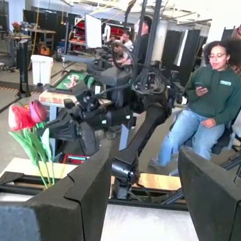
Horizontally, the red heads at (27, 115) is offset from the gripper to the left.
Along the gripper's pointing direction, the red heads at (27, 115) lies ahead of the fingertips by 0.31 meters.
